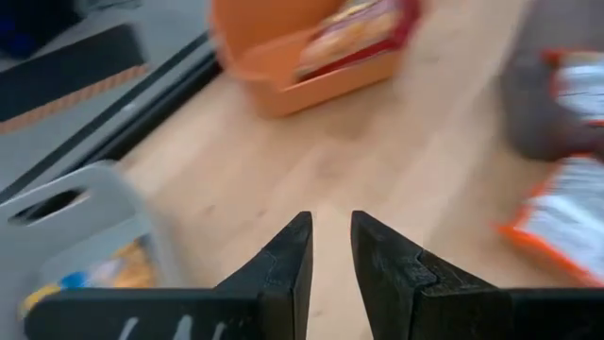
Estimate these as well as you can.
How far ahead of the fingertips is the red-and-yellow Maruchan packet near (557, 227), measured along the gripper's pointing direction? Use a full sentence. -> The along-axis distance from the fingertips to the red-and-yellow Maruchan packet near (557, 227) works out to 105mm.
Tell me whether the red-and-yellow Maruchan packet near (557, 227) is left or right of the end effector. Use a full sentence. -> Compared with the jaws, the red-and-yellow Maruchan packet near (557, 227) is off to the right.
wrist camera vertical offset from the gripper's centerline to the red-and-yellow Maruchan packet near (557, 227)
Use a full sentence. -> Viewed through the wrist-mounted camera, the red-and-yellow Maruchan packet near (557, 227) is displaced vertically from the gripper's boresight by 61mm down.
